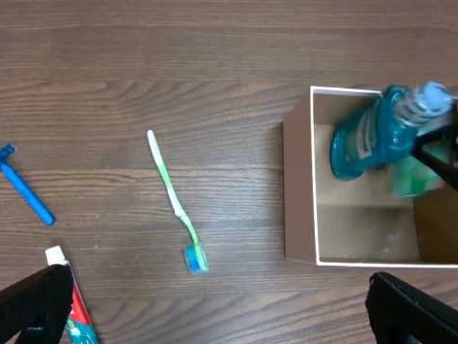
To be horizontally centred in the photo, the Listerine bottle would need to move left.
Answer: to be horizontally centred in the photo, the box seen at (354, 227) moves left.
The vertical direction in the picture that takes the box seen at (354, 227) to the Listerine bottle is up.
